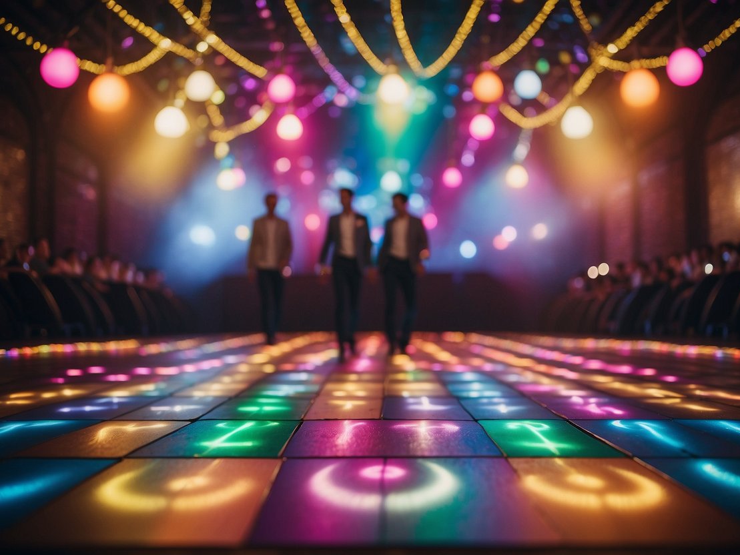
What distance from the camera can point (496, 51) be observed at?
31.7 feet

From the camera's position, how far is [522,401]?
2.57 meters

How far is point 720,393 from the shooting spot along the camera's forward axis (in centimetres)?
268

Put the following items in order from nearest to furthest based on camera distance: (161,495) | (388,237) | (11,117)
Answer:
(161,495)
(388,237)
(11,117)

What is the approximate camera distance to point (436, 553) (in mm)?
942

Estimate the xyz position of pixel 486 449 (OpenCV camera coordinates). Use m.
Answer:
(0.35, 0.52, 1.64)

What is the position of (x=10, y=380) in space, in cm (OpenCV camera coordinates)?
(-211, 61, 323)

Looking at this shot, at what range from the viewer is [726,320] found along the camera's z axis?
6.95 m

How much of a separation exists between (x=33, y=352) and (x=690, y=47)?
7174mm

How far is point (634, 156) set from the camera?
450 inches

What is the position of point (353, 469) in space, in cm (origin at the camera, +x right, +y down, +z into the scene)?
(-4, 50, 143)

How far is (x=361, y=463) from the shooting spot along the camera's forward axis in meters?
1.49

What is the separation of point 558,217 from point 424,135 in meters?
5.04

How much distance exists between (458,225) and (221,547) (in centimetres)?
1787

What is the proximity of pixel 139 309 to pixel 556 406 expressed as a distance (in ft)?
28.7

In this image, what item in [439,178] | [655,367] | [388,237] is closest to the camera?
[655,367]

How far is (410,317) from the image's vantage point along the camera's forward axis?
548 cm

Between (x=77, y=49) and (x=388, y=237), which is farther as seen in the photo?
(x=77, y=49)

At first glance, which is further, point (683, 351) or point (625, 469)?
point (683, 351)

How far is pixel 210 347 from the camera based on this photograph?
23.0ft

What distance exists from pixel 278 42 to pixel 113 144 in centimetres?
453

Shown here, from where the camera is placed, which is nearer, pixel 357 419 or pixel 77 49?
pixel 357 419

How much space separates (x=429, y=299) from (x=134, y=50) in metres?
7.96
